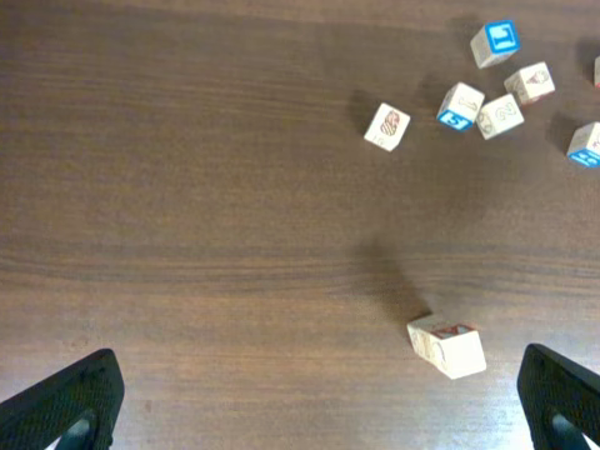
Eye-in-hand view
(1) How far off are the gripper fingertips from the pale cube located at <460, 108>, in cm? Say it as you would aloud.
Solution: thirty-five centimetres
